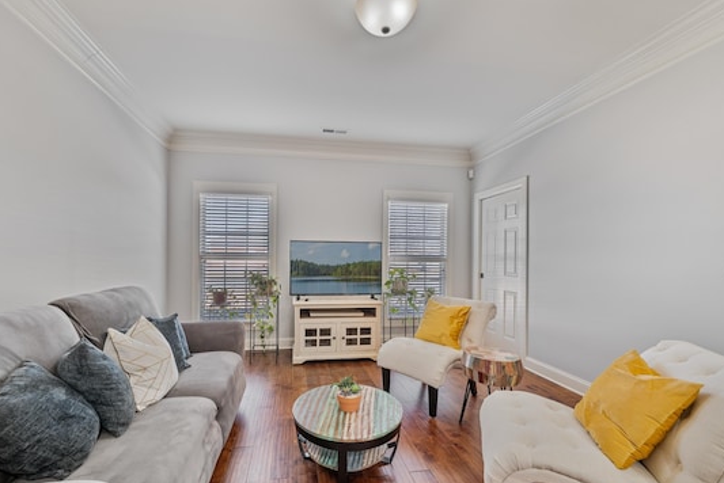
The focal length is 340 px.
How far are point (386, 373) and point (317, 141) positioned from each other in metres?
2.85

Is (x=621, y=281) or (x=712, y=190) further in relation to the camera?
(x=621, y=281)

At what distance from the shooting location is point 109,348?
1708mm

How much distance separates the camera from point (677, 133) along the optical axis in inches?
94.7

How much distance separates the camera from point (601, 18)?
2.21 metres

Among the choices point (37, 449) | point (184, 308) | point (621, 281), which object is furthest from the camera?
point (184, 308)

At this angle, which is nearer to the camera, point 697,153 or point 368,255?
point 697,153

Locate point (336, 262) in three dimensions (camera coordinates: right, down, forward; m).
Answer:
(-0.35, 0.28, 4.29)

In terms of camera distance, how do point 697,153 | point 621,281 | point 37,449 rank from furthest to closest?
point 621,281 → point 697,153 → point 37,449

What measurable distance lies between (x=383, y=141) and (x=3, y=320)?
3.87m

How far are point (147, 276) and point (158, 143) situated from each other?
1474 mm

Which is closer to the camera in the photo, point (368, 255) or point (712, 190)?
point (712, 190)

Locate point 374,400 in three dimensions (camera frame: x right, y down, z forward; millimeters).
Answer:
(66, 994, 2076)

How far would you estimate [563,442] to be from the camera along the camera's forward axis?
1453 mm

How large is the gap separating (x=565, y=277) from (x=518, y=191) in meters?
1.10

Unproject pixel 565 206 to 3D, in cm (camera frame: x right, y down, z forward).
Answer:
(184, -31, 325)

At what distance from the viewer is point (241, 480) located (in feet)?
5.73

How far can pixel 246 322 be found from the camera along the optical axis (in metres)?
4.06

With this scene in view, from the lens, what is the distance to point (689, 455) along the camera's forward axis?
1254 millimetres

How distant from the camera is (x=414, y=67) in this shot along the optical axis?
2.68 metres

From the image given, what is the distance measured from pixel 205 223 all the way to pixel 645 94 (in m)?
4.26

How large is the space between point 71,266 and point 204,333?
3.29 ft

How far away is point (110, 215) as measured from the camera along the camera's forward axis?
263cm
